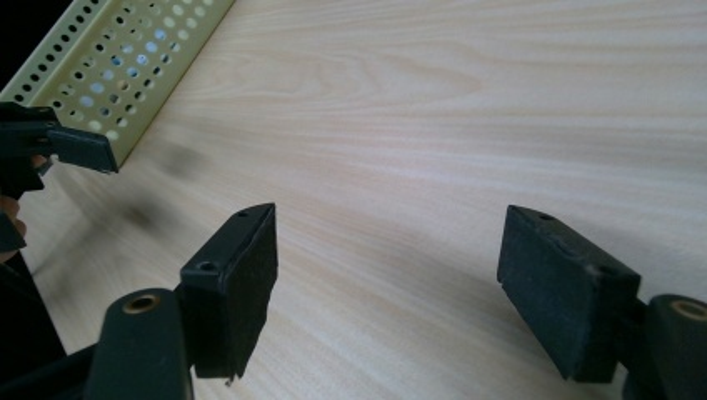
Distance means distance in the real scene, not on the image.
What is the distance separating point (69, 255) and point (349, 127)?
306mm

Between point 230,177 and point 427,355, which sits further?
point 230,177

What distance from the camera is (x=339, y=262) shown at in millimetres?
164

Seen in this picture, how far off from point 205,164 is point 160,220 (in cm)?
5.4

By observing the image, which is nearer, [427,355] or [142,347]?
[142,347]

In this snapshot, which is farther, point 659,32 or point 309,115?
point 309,115

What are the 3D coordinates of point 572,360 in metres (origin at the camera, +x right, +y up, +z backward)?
(0.040, -0.029, -0.065)

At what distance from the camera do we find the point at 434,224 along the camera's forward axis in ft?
0.480

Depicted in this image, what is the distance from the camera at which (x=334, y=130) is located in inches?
8.04

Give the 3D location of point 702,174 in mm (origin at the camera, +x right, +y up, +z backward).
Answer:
(103, 8, -106)

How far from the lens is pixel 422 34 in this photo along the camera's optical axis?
0.198 m

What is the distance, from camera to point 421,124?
17.2cm

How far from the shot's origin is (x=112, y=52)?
0.319m

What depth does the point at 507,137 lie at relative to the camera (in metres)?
0.145

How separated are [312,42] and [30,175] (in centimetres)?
21.4

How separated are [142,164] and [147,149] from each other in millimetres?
17

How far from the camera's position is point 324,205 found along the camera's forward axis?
0.603 feet
